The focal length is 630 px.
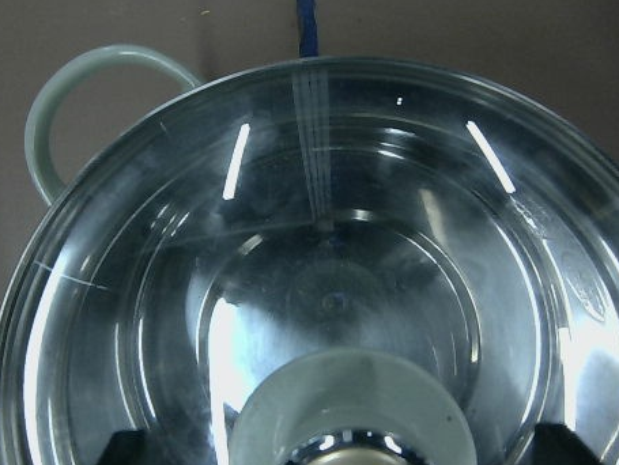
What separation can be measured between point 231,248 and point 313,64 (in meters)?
0.11

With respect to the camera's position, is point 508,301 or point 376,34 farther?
point 376,34

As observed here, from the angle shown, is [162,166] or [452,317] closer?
[162,166]

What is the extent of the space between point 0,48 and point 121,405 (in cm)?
20.5

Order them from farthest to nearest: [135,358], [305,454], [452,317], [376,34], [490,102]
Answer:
[376,34]
[452,317]
[135,358]
[490,102]
[305,454]

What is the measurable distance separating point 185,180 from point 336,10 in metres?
0.15

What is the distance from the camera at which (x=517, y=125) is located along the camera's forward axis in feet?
0.68

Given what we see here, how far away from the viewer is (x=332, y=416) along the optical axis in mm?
165

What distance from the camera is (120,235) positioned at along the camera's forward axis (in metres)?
0.23

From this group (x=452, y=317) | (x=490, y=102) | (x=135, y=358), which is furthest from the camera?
(x=452, y=317)

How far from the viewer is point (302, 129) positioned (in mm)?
229

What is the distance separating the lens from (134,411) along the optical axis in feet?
0.89

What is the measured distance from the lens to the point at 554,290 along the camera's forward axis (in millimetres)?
257

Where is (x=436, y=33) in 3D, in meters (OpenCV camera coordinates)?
(0.066, -0.104, 0.328)

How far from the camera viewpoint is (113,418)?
256 mm

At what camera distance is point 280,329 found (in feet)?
1.01

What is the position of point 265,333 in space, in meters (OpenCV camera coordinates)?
(-0.021, 0.049, 0.307)

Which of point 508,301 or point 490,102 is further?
point 508,301

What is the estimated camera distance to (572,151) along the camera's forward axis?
0.672ft

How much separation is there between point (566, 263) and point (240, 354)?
6.05 inches

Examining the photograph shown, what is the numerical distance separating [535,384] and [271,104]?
0.17 metres

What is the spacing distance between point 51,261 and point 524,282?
7.42 inches

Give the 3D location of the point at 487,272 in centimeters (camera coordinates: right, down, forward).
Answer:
(7.8, 1.8, 28.3)
